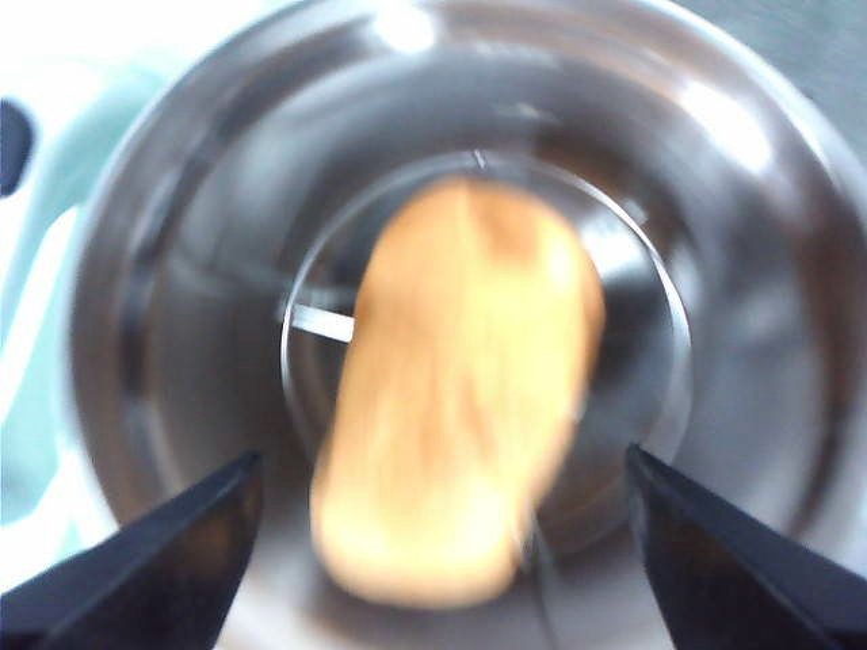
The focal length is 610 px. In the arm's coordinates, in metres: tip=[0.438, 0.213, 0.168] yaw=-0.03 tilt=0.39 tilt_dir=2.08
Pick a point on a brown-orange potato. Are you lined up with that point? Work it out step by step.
Brown-orange potato: pixel (454, 393)
Going straight down, the gripper lands at: (452, 464)
Offset right in the picture: about 0.000 m
Offset up in the picture: about 0.015 m
Picture right, in the arm's axes = (cos(yaw), sin(yaw)) = (cos(-0.03), sin(-0.03)) = (1.000, -0.030)
Picture up, in the arm's axes = (-sin(yaw), cos(yaw)) = (0.030, 1.000)
Move = offset right * picture right + offset up * picture up = 0.000 * (1.000, -0.030) + 0.015 * (0.030, 1.000) = (0.000, 0.015) m
New position = tip + move = (0.438, 0.213) + (0.000, 0.015) = (0.438, 0.228) m
Length of the move = sqrt(0.000^2 + 0.015^2) = 0.015 m
Lined up (within 0.02 m)? 0.015 < 0.02, so yes
